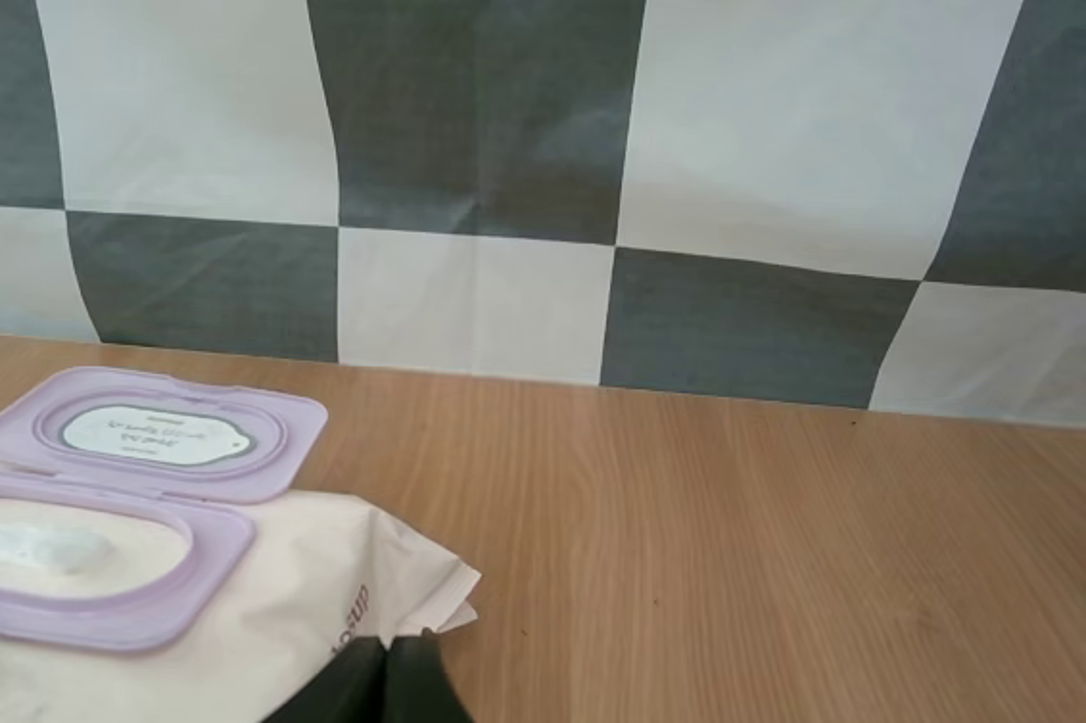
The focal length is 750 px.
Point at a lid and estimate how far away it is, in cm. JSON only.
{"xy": [119, 428], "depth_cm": 26.3}
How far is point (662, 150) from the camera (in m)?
0.361
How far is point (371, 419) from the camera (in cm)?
39.5
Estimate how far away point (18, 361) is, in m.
0.430
